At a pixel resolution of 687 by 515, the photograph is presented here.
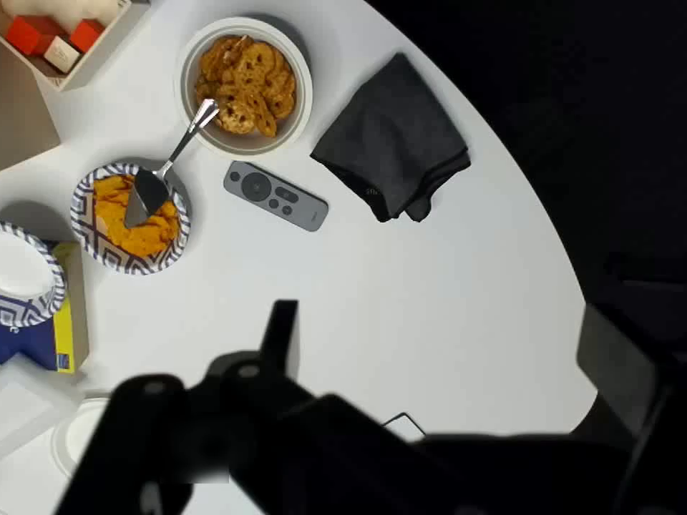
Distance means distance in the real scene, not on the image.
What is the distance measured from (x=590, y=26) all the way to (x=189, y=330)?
123.6cm

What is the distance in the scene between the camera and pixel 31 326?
708 millimetres

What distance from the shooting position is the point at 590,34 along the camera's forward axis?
1.348 m

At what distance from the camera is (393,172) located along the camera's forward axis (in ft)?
2.156

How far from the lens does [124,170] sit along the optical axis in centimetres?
63.9

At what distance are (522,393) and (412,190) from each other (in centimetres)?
39.7

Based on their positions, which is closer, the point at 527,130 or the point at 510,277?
the point at 510,277

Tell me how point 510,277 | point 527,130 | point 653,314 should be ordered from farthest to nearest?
point 653,314
point 527,130
point 510,277

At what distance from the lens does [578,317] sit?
2.554 ft

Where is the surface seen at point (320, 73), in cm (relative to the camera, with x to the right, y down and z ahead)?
(-2.8, -22.1, 63.2)

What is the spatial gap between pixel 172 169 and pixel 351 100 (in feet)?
0.808

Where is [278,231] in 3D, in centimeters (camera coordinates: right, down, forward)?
(-8.8, -3.5, 71.3)

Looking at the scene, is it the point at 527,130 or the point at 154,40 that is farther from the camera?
the point at 527,130

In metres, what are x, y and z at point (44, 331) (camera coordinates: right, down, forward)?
(-0.409, 0.101, 0.713)

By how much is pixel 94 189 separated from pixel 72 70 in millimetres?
142

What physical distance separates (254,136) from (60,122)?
246 millimetres

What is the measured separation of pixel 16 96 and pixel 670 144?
1.545m

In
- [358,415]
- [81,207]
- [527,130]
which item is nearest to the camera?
[358,415]

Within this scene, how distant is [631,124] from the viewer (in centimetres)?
143.8

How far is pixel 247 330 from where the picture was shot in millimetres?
776

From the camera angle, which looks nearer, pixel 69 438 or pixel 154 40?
pixel 154 40

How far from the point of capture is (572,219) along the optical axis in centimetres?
154.6

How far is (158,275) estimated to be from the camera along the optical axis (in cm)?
73.7
